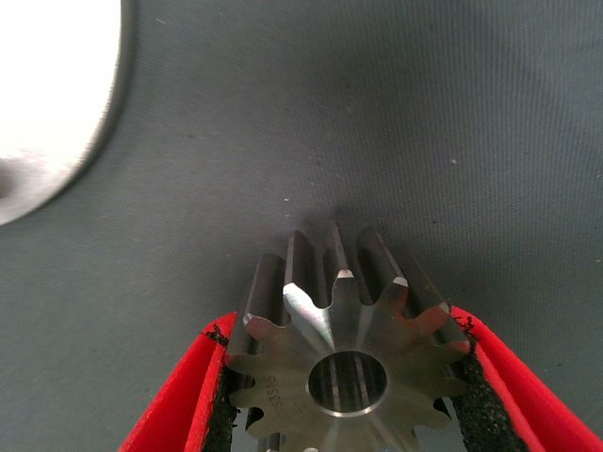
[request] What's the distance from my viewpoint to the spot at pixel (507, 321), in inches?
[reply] The spot at pixel (507, 321) sits about 5.3 inches away.
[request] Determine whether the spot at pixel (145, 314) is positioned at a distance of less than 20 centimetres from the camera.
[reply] yes
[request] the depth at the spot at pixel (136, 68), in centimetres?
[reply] About 8.9 centimetres.
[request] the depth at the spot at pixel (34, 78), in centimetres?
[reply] Estimated at 8.3 centimetres.
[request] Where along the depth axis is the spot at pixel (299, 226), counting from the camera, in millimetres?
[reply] Approximately 113 millimetres.
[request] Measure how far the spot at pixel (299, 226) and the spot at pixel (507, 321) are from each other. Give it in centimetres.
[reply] Around 8.9 centimetres, point to point.
